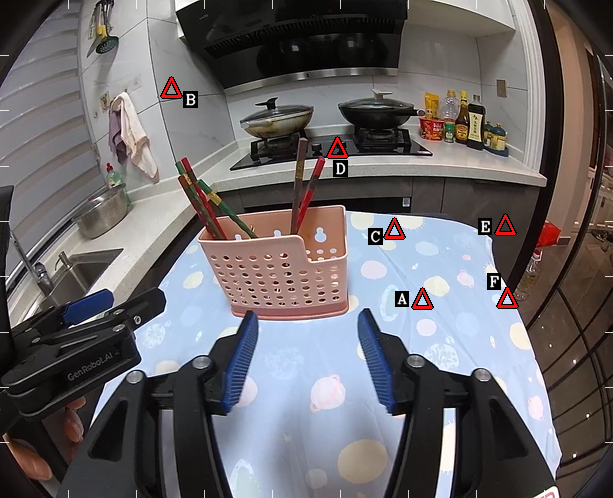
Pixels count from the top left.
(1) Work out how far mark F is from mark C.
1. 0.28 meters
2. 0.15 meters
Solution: 1. 0.28 meters
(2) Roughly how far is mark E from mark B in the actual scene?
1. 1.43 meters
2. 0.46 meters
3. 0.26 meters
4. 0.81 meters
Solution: 1. 1.43 meters
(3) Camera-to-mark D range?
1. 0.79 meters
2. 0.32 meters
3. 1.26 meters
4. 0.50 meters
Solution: 1. 0.79 meters
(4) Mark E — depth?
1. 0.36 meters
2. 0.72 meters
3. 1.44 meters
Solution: 2. 0.72 meters
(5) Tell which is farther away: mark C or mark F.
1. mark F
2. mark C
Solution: 2. mark C
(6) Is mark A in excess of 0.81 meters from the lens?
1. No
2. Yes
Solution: 1. No
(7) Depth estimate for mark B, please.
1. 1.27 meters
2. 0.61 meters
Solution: 2. 0.61 meters
